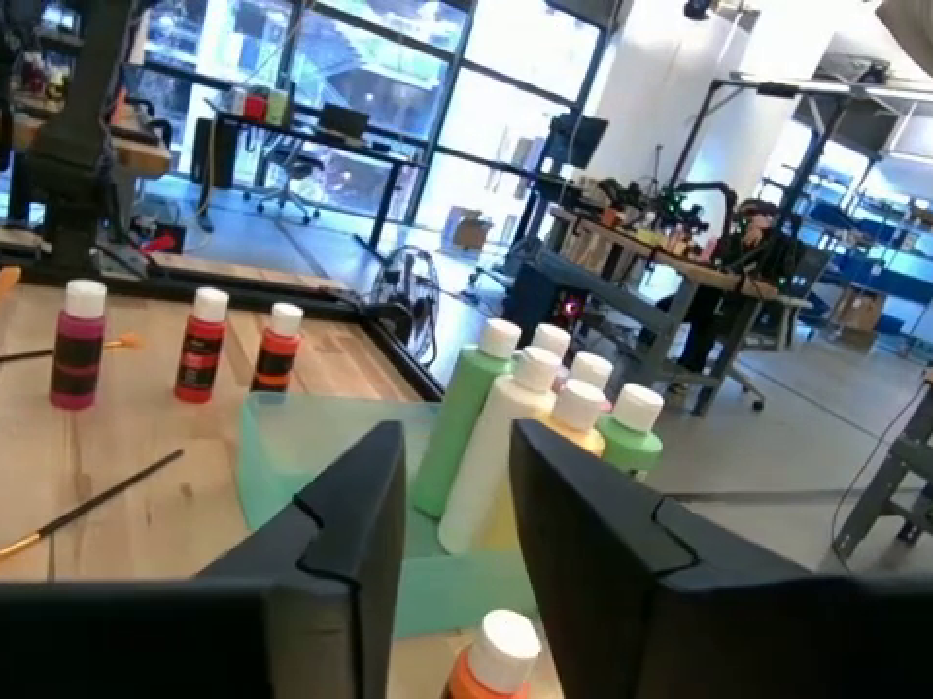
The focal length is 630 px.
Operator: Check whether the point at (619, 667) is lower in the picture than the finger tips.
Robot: Yes.
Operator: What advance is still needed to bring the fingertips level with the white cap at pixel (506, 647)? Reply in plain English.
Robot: Along the gripper's pointing direction, the white cap at pixel (506, 647) lies ahead of the fingertips by 104 mm.
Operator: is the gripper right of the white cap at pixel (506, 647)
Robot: no
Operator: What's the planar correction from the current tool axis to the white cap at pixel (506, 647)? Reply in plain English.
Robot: In the gripper frame, pointing the fingers straight at the white cap at pixel (506, 647) calls for a shift of 29 mm to the right and 154 mm down.
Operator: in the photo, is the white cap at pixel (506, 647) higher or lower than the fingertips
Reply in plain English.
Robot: In the photo, the white cap at pixel (506, 647) appears lower than the fingertips.
